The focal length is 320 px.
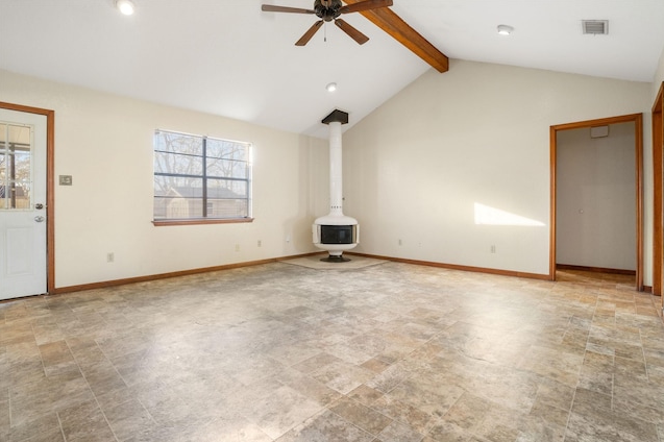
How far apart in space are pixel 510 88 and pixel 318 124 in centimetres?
341

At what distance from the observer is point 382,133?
21.5 ft

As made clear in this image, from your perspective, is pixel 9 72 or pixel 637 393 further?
pixel 9 72

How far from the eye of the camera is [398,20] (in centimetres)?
424

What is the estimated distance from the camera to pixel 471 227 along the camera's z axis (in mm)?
5382

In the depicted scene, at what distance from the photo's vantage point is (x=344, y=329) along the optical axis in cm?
277

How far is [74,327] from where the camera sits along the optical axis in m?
2.81

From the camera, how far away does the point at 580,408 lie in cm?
167

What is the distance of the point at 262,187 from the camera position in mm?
6076

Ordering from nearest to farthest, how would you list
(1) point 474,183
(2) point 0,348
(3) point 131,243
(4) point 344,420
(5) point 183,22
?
(4) point 344,420 < (2) point 0,348 < (5) point 183,22 < (3) point 131,243 < (1) point 474,183

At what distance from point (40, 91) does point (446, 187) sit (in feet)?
19.1

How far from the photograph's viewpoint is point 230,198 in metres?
5.80

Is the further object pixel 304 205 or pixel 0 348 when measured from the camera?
pixel 304 205

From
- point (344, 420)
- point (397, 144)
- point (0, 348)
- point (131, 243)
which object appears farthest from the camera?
point (397, 144)

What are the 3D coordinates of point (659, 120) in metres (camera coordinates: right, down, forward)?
(3.81, -1.17, 3.74)

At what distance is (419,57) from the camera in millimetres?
5395

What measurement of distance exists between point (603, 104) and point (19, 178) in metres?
7.22

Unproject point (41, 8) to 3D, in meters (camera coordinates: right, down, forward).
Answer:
(-2.73, -1.99, 3.03)

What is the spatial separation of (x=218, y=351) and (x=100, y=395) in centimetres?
72

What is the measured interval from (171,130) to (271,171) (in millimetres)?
1893

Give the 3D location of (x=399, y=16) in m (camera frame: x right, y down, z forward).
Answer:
(0.88, -2.67, 4.20)

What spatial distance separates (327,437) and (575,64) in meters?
5.00

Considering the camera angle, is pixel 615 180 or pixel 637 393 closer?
pixel 637 393
